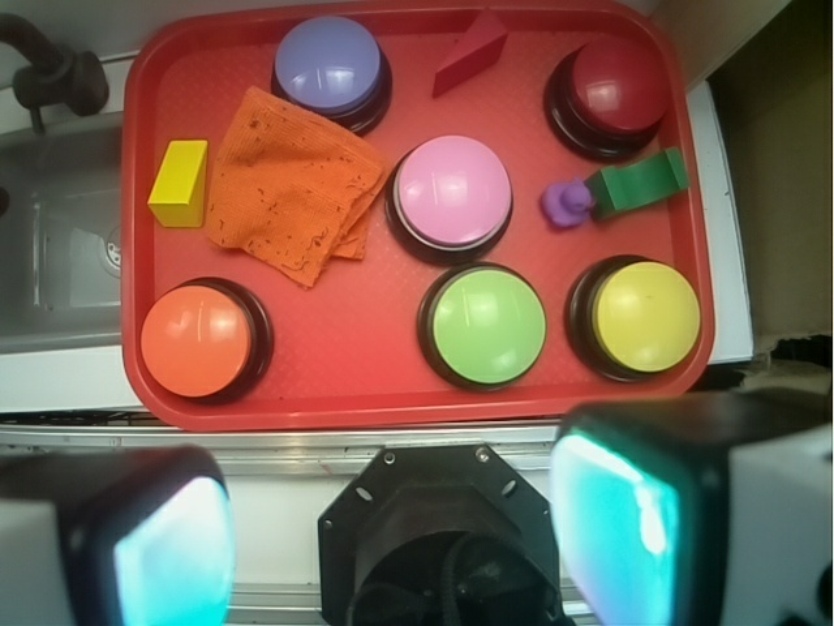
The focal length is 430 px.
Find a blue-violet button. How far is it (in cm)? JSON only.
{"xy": [330, 69], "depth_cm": 27.9}
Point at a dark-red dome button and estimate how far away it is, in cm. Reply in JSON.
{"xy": [615, 86], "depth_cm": 27.7}
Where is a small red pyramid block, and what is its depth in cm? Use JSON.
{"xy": [471, 54], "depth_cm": 28.7}
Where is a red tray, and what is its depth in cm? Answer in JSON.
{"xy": [325, 385], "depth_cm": 29.8}
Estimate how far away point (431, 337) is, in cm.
27.6
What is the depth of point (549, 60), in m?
0.32
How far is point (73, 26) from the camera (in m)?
0.29
